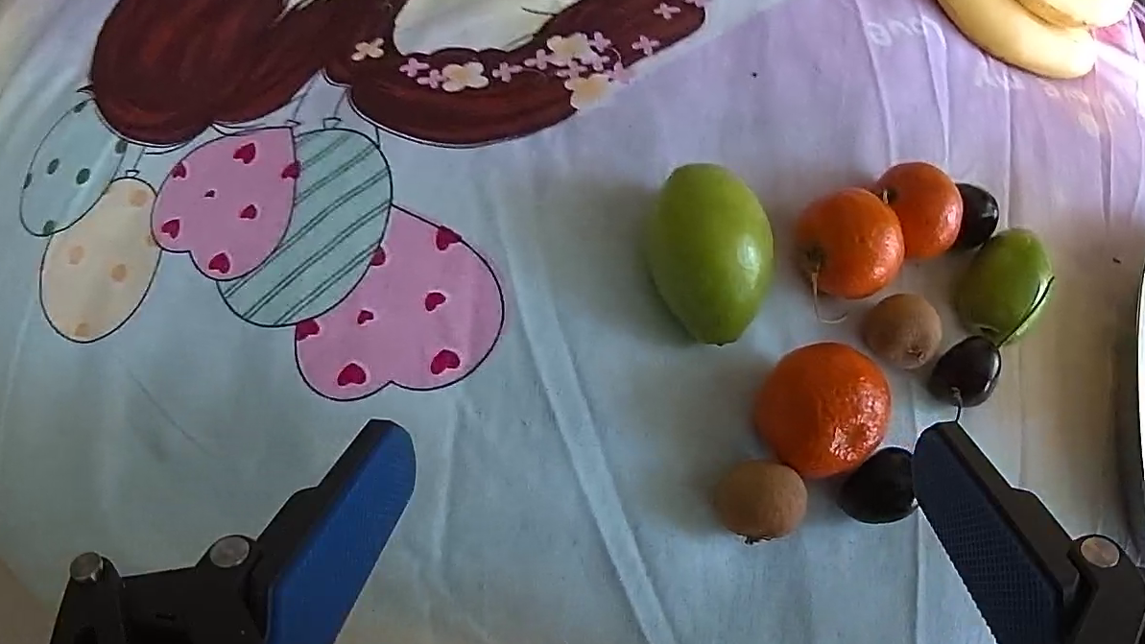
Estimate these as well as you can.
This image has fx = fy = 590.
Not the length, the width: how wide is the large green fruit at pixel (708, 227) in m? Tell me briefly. Maybe 0.038 metres.
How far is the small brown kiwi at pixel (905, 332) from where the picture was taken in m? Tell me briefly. 0.182 metres from the camera.
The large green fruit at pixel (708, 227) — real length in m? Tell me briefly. It measures roughly 0.053 metres.
